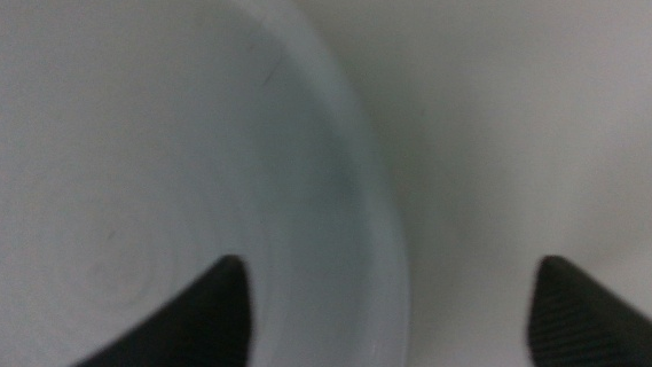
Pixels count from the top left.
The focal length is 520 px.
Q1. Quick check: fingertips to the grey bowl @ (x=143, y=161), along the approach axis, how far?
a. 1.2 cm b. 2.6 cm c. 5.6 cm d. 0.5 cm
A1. c

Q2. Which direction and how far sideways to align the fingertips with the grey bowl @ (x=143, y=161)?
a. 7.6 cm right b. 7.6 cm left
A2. b

